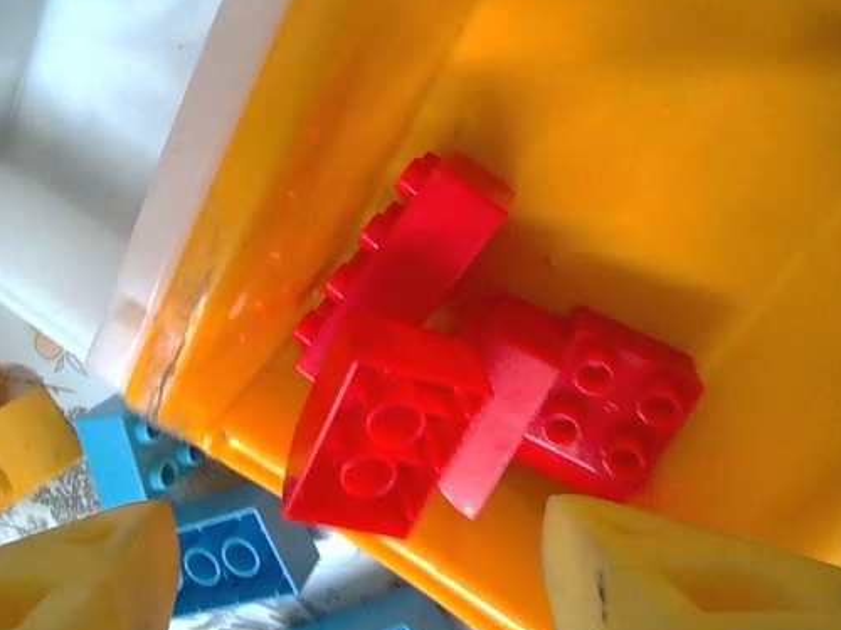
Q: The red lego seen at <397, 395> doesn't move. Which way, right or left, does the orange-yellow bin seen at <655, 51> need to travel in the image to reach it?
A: left
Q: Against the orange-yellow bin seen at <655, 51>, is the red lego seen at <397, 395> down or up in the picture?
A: down
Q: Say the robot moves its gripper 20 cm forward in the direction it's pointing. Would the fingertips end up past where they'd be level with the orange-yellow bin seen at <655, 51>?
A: Yes.
